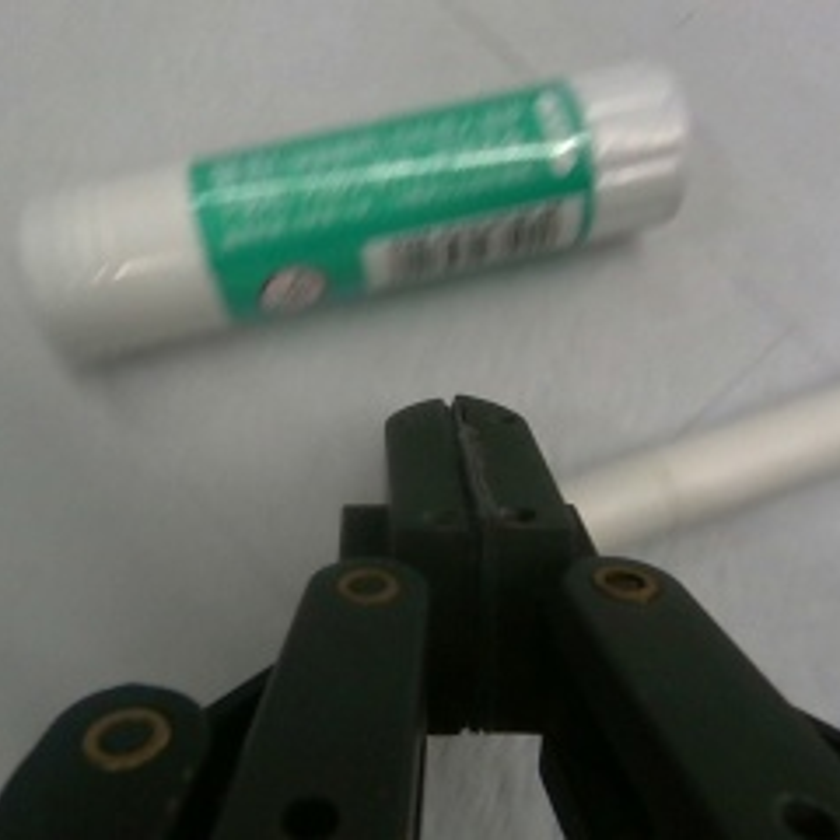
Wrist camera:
Seen from the camera, does reaching the white stick at <684, 481> from its left put the hand between the glue stick at <274, 229> and the white stick at <684, 481>? -> yes
A curtain drawn across the picture starting from the left side would cover which first, the glue stick at <274, 229> or the white stick at <684, 481>? -> the glue stick
